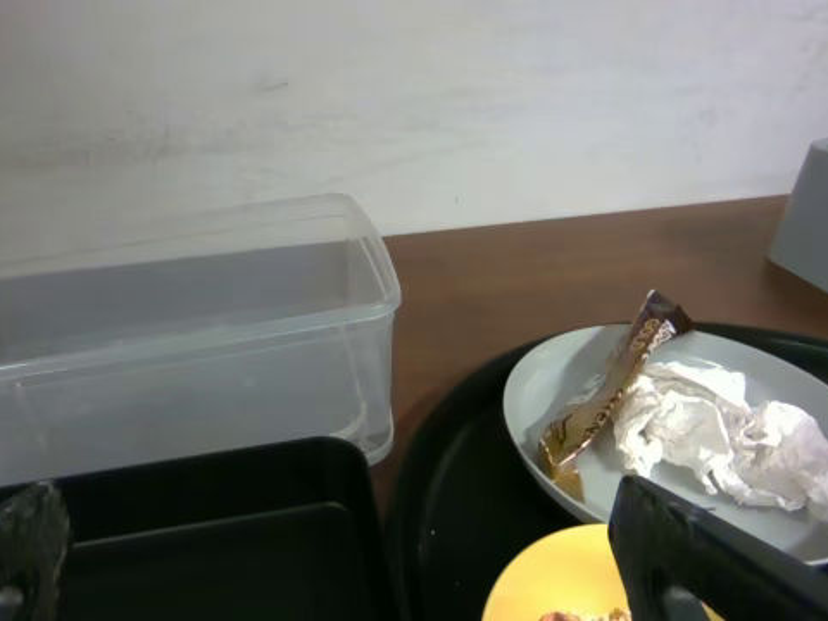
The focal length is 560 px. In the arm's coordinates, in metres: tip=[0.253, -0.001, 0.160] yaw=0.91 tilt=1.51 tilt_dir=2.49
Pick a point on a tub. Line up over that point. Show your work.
Tub: at (137, 345)
Going straight down, the gripper lands: below the picture
Offset right in the picture ≈ -0.110 m
Offset up in the picture ≈ 0.169 m
Picture right, in the arm's axes = (cos(yaw), sin(yaw)) = (cos(0.91), sin(0.91)) = (0.614, 0.790)
Picture up, in the arm's axes = (-sin(yaw), cos(yaw)) = (-0.790, 0.614)
Move = offset right × picture right + offset up × picture up = -0.110 × (0.614, 0.790) + 0.169 × (-0.790, 0.614) = (-0.201, 0.017) m
New position = tip + move = (0.253, -0.001) + (-0.201, 0.017) = (0.052, 0.016) m
Length of the move = √((-0.201)² + 0.017²) = 0.202 m
Lined up before the move (within 0.02 m)? 0.202 ≥ 0.02, so no
